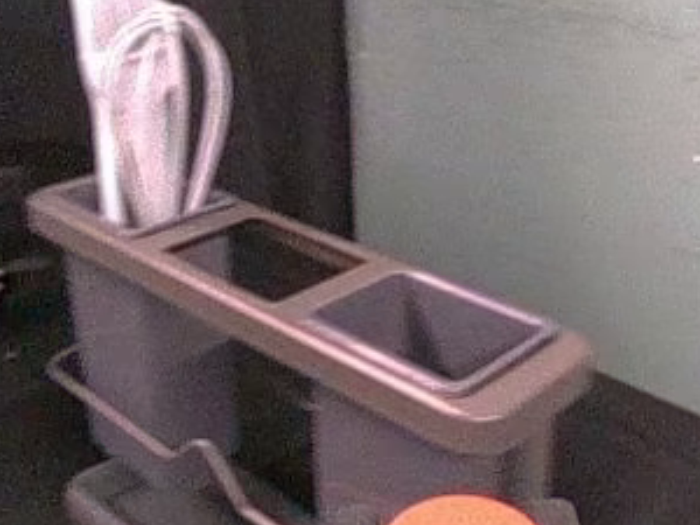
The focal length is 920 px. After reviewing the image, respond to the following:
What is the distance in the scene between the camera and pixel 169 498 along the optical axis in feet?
1.46

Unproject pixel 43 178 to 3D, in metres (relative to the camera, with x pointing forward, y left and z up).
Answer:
(0.872, 0.287, 0.080)

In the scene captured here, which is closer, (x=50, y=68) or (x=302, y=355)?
(x=302, y=355)

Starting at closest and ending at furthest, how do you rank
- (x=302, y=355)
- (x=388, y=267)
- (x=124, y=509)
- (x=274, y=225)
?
(x=302, y=355)
(x=388, y=267)
(x=274, y=225)
(x=124, y=509)

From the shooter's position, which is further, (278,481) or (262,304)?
(278,481)

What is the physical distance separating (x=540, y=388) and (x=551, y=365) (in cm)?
1.2

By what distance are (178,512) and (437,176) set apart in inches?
24.89

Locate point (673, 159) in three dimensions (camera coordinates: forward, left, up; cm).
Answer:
(79.5, -28.6, 9.1)

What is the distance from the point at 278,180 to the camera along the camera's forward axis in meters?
1.08

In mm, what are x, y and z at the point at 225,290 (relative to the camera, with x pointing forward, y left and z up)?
(304, 40, -9)

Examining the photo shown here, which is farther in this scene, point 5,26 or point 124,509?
point 5,26

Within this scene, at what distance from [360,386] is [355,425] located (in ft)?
0.09

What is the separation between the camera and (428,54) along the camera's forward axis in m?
0.96

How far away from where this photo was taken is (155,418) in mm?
384

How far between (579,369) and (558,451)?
235 mm

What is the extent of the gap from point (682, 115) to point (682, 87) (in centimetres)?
2.5

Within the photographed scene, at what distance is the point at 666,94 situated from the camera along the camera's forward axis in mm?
778

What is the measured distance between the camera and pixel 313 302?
0.964 ft

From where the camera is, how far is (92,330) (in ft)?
1.29

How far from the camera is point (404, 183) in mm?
1047

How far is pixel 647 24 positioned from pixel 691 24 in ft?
0.13

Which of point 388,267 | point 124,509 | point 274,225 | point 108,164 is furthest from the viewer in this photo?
point 124,509

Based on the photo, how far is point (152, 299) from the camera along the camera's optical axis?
0.36 metres
